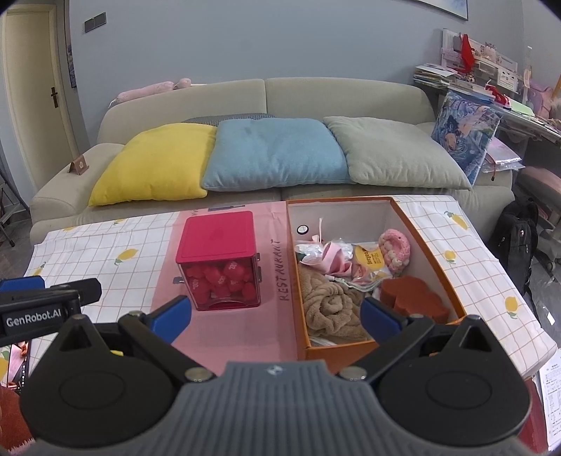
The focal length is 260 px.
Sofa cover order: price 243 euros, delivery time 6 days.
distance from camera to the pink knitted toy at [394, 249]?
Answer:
0.440 m
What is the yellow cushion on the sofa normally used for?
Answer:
It is normally used to support someone's back or head while they sit or lie on the sofa.
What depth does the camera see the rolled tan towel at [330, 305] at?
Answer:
0.340 m
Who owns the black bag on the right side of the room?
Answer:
Can't tell from the photo.
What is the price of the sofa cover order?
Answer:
243 euros
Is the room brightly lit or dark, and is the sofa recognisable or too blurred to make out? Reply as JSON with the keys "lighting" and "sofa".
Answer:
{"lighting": "bright", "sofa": "recognisable"}
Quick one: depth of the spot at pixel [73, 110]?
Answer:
2.062 m
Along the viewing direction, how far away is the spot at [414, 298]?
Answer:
0.341 m
